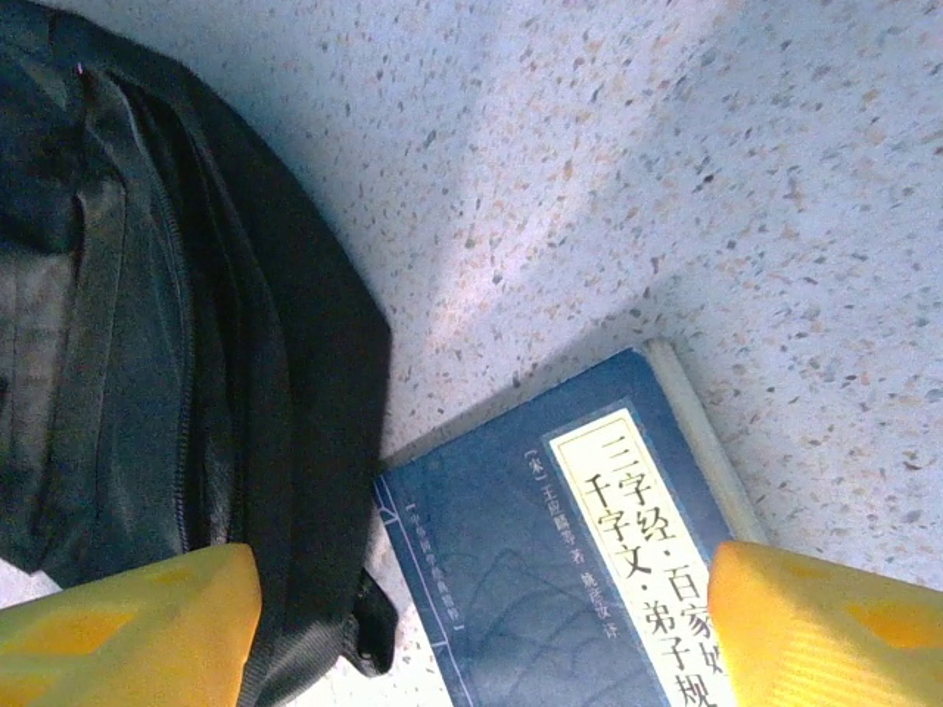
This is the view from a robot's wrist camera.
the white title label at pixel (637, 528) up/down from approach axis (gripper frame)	4 centimeters down
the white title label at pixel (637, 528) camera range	16 centimeters
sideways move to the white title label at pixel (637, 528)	4 centimeters right
